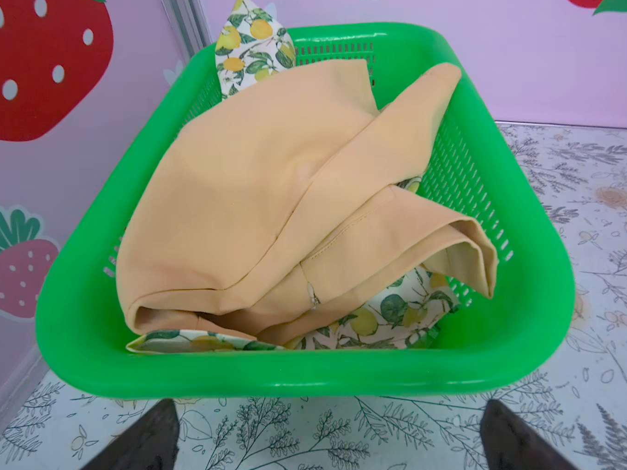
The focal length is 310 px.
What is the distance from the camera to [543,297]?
12.6 cm

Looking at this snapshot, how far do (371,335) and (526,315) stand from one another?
0.10 m

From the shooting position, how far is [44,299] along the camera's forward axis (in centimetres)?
15.8

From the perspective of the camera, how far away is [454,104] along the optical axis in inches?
9.23

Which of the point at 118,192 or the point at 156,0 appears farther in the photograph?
the point at 156,0

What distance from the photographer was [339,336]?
0.21 metres

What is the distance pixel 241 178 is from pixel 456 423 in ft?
0.68

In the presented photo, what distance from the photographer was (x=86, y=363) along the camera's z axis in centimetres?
13.3

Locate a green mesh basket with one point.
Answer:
(309,380)

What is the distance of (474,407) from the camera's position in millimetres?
183

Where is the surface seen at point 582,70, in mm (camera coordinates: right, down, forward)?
(297, -170, 322)

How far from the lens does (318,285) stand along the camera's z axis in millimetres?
211

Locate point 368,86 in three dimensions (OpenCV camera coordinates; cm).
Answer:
(5.5, -13.7, 30.2)

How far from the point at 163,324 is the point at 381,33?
348 mm

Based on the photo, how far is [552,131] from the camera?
0.33 m

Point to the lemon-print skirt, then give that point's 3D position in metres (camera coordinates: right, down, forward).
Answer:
[253,39], at (-0.060, -0.185, 0.318)

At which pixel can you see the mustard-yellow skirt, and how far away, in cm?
[261, 178], 23.1 cm

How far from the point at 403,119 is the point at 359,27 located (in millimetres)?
186

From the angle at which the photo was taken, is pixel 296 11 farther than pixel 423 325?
Yes

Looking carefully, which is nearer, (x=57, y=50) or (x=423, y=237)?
(x=423, y=237)
